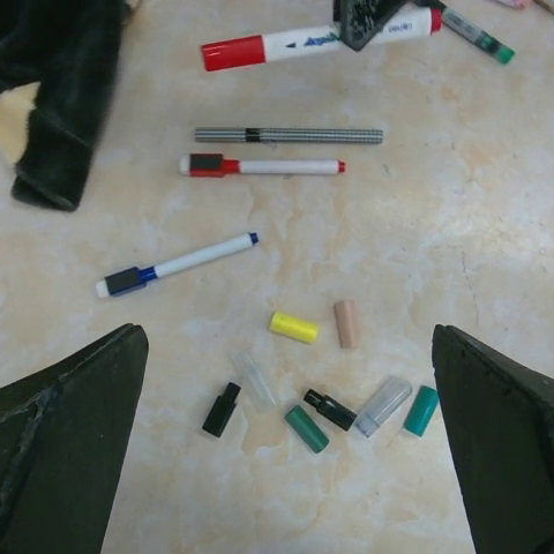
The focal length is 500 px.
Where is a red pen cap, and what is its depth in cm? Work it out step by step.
Location: (237, 52)
Endpoints: (204, 58), (263, 48)
Apparent span = sqrt((263 - 204)^2 + (58 - 48)^2) = 60 px
Real span ≈ 2.9 cm
Depth = focal length * real span / apparent span = 500 * 2.9 / 60 = 24.2 cm
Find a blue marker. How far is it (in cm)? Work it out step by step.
Location: (130, 279)
Endpoints: (97, 290), (257, 237)
Apparent span = sqrt((257 - 97)^2 + (290 - 237)^2) = 169 px
Real span ≈ 11.1 cm
Depth = focal length * real span / apparent span = 500 * 11.1 / 169 = 32.8 cm
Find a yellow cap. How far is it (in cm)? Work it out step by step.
Location: (287, 326)
Endpoints: (271, 320), (317, 335)
Apparent span = sqrt((317 - 271)^2 + (335 - 320)^2) = 48 px
Real span ≈ 3.1 cm
Depth = focal length * real span / apparent span = 500 * 3.1 / 48 = 32.3 cm
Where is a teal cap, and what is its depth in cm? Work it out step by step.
Location: (298, 418)
Endpoints: (290, 410), (323, 448)
Apparent span = sqrt((323 - 290)^2 + (448 - 410)^2) = 50 px
Real span ≈ 3.1 cm
Depth = focal length * real span / apparent span = 500 * 3.1 / 50 = 31.0 cm
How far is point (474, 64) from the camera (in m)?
0.356
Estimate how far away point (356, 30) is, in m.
0.236
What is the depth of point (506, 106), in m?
0.350
